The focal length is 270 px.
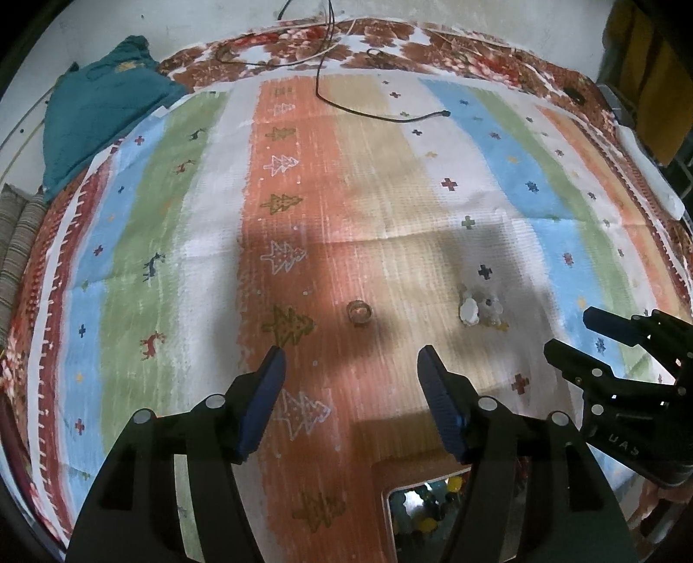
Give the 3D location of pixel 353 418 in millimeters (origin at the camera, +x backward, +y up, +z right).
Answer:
(-181, -98, 2)

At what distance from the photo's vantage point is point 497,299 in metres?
0.228

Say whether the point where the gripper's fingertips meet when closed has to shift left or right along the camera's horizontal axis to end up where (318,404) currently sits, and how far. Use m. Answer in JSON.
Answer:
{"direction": "left", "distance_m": 0.024}

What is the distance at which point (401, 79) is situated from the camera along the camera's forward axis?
410mm

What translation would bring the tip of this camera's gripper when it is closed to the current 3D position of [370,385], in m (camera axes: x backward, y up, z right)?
(-0.062, -0.041, 0.015)

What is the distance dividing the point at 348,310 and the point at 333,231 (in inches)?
3.15

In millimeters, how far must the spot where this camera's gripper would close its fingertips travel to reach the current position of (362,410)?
80

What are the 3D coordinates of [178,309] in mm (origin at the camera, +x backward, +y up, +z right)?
(-207, -22, -158)

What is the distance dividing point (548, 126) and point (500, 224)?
44.6cm

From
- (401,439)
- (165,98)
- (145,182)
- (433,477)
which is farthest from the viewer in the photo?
(165,98)

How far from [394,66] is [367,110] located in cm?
26.0

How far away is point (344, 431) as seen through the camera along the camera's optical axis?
0.575ft

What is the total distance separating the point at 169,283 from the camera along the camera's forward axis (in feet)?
0.707

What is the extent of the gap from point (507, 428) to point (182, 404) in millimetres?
226

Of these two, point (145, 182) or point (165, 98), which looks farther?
point (165, 98)

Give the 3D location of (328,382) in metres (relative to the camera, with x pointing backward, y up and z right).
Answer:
(-0.190, -0.072, -0.016)

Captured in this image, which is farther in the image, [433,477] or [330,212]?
[330,212]

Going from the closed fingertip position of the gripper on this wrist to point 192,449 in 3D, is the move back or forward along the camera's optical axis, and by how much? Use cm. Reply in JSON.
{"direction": "back", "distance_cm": 7.7}

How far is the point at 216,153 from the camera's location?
11.58 inches

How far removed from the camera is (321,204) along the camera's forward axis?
0.262m

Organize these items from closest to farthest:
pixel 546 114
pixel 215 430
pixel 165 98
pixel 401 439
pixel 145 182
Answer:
pixel 215 430 < pixel 401 439 < pixel 145 182 < pixel 165 98 < pixel 546 114

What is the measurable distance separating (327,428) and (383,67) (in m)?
0.647

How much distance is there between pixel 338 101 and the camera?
0.352 meters

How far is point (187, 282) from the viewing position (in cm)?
21.7

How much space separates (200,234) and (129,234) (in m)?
0.121

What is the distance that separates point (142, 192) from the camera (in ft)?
0.883

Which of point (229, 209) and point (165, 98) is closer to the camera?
point (229, 209)
